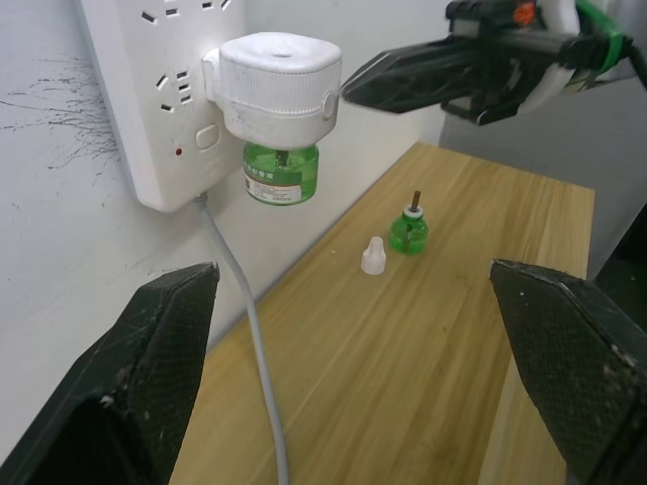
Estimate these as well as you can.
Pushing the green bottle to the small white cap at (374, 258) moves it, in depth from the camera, farther
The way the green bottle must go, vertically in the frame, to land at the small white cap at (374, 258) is down.
